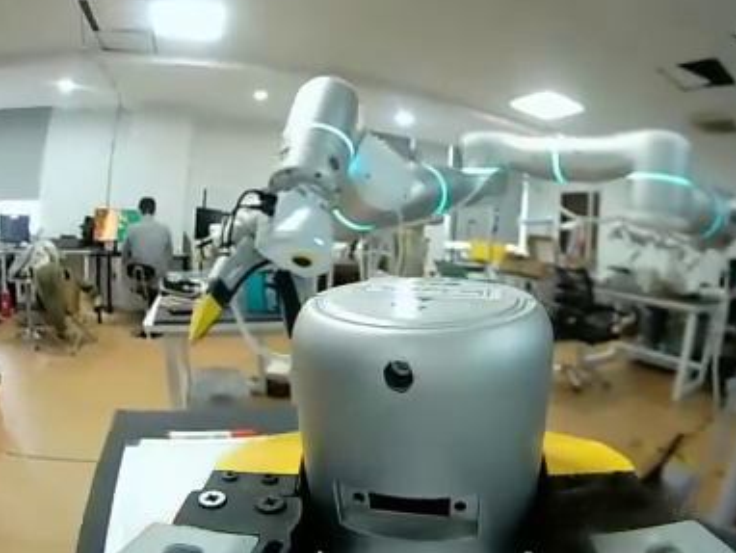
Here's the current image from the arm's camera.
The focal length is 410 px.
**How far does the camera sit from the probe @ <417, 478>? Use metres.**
0.07

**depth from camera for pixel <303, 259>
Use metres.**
0.44

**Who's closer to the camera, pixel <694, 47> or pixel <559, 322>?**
pixel <694, 47>

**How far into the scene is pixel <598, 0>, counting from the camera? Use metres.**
1.76

